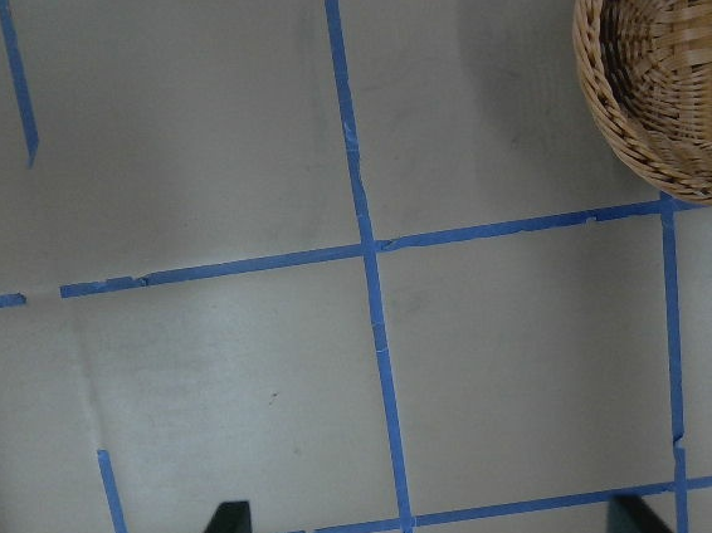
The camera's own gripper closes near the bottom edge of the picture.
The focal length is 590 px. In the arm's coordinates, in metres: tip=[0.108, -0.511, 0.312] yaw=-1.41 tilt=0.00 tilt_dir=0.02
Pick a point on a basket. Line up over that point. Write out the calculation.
Basket: pixel (679, 74)
Going straight down, the gripper lands at: (398, 330)
Offset right in the picture ≈ 0.211 m
Offset up in the picture ≈ 0.188 m
Picture right, in the arm's axes = (cos(yaw), sin(yaw)) = (cos(-1.41), sin(-1.41)) = (0.160, -0.987)
Picture up, in the arm's axes = (-sin(yaw), cos(yaw)) = (0.987, 0.160)
Move = offset right · picture right + offset up · picture up = 0.211 · (0.160, -0.987) + 0.188 · (0.987, 0.160) = (0.219, -0.178) m
Target = tip + move = (0.108, -0.511) + (0.219, -0.178) = (0.327, -0.689) m
Distance to move = √(0.219² + (-0.178)²) = 0.282 m
Already lined up (within 0.02 m)? 0.282 ≥ 0.02, so no
